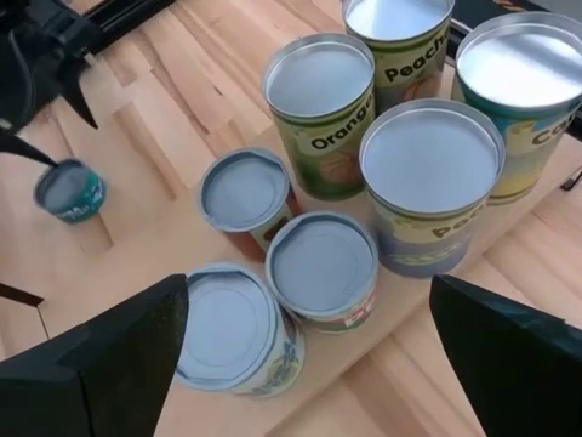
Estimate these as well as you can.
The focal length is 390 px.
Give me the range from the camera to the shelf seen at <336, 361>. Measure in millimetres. 257 millimetres.
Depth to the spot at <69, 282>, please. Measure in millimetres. 329 millimetres.
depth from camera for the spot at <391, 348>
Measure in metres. 0.293 metres.
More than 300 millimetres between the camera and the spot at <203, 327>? Nope.
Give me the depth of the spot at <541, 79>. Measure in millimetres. 206 millimetres.
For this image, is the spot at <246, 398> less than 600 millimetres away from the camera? Yep.
